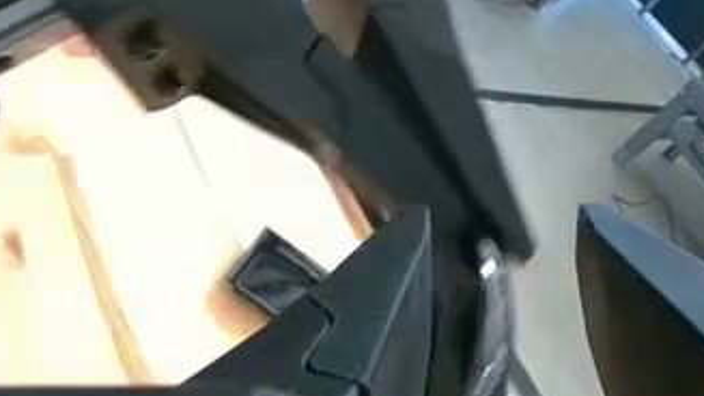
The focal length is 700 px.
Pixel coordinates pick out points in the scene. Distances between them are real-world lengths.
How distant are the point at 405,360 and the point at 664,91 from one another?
460.2 cm

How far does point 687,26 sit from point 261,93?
5089mm

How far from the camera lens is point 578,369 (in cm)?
206.0

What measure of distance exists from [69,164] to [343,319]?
1.548 ft

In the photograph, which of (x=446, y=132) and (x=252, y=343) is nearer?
(x=252, y=343)

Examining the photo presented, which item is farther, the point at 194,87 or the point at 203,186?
the point at 203,186

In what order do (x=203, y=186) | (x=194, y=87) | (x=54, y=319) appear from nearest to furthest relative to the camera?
1. (x=194, y=87)
2. (x=54, y=319)
3. (x=203, y=186)

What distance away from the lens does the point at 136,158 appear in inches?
21.09

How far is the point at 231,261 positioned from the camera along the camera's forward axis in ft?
1.712

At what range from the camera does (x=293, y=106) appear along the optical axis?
11.6cm

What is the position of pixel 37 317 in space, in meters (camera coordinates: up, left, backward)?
(-0.065, 0.173, -0.429)

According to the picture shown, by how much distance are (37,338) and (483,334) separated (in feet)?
1.173

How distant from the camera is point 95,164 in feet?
1.687

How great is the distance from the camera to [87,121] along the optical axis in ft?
1.748

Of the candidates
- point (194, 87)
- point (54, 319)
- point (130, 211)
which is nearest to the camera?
point (194, 87)

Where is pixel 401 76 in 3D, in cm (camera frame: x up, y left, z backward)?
(2.1, -0.9, -12.1)

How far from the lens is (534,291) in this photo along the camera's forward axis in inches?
86.31

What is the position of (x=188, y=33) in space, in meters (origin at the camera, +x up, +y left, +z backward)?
(0.025, 0.024, -0.109)

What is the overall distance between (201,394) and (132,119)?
21.54 inches

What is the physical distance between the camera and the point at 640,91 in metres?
3.918

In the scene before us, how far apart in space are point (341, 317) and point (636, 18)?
5.404 meters

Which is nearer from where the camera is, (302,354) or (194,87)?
(302,354)

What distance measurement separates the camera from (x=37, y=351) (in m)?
0.417
